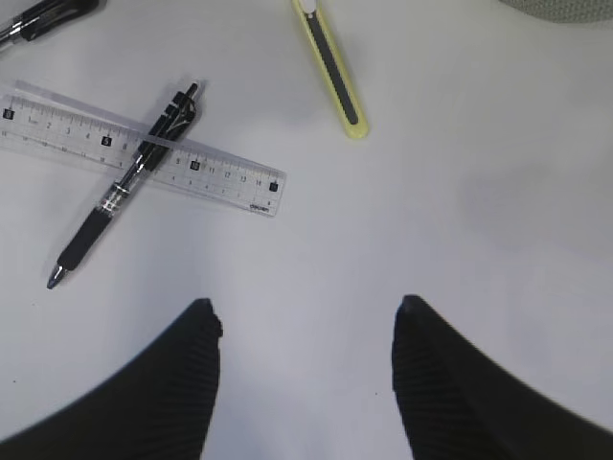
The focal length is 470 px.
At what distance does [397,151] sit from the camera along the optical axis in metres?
0.308

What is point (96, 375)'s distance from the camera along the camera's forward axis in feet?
0.962

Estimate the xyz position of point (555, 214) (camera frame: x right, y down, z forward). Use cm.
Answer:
(17.0, 0.1, 32.6)

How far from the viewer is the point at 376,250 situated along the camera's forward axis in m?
0.312

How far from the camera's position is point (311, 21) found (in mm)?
284

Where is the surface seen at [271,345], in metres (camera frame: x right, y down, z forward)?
(-0.024, 0.087, 0.307)

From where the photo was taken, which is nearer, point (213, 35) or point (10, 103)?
point (10, 103)

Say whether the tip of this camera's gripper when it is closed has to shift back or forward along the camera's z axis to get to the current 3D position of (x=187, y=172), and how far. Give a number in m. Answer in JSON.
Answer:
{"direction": "forward", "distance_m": 0.164}

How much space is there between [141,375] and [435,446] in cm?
5.6

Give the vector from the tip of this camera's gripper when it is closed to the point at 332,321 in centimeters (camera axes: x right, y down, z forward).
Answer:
(1.7, 4.7, 19.1)

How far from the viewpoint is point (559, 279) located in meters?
0.331

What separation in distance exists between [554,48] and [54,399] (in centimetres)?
39.0

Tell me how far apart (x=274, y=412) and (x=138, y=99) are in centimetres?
21.6

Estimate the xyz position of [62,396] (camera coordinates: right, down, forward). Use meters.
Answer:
(-0.151, 0.113, 0.291)

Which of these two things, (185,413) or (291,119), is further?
(291,119)

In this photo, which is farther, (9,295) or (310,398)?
(310,398)

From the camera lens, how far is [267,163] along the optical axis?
0.297 metres

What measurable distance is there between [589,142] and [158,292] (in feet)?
0.996

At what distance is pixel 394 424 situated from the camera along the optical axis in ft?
1.063

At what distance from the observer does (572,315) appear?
335 mm

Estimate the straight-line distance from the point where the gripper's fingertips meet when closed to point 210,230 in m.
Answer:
0.185

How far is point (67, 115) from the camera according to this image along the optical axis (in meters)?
0.264

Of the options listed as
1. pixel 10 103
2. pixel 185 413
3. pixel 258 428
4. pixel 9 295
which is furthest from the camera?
pixel 258 428

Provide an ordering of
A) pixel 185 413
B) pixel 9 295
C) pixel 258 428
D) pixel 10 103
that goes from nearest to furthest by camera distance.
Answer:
pixel 185 413, pixel 10 103, pixel 9 295, pixel 258 428

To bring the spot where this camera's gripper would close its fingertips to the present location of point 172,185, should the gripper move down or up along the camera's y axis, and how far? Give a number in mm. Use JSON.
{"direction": "up", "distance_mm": 42}

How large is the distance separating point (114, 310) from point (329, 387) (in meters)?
0.147

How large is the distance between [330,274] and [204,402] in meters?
0.210
